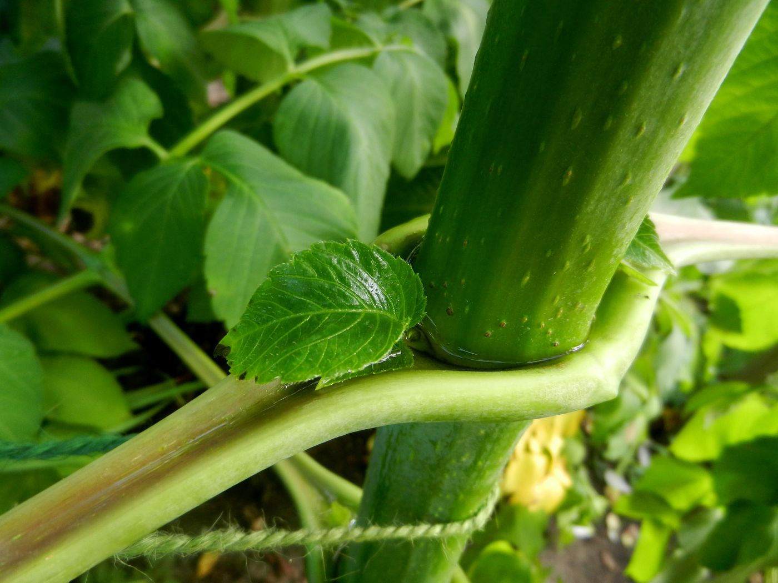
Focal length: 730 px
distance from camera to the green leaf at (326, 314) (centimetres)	14
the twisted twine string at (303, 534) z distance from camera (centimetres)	17
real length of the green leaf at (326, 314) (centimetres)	4
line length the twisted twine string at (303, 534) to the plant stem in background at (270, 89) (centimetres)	20
